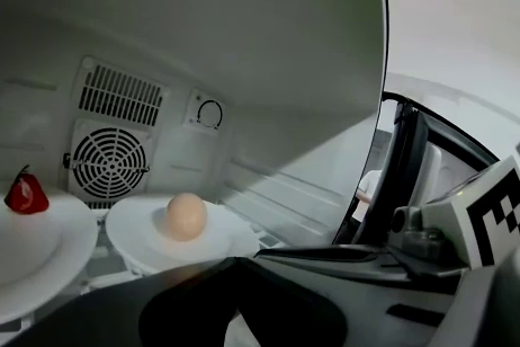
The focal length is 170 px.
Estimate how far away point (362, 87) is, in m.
0.118
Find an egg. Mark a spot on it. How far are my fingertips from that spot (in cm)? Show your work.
Where the fingertips would meet: at (248, 255), depth ≈ 11.0 cm
Egg: at (186, 218), depth ≈ 14.2 cm
Forward = object depth - fingertip depth = 14.2 - 11.0 = 3.2 cm
Right of the fingertips ≈ -5.2 cm
Down from the fingertips ≈ -1.8 cm
Total distance = √(forward² + right² + down²) = √(3.2² + (-5.2)² + (-1.8)²) = 6.4 cm
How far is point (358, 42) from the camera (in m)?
0.075
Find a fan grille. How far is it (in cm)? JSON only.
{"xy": [108, 160], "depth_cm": 15.4}
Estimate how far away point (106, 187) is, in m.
0.159
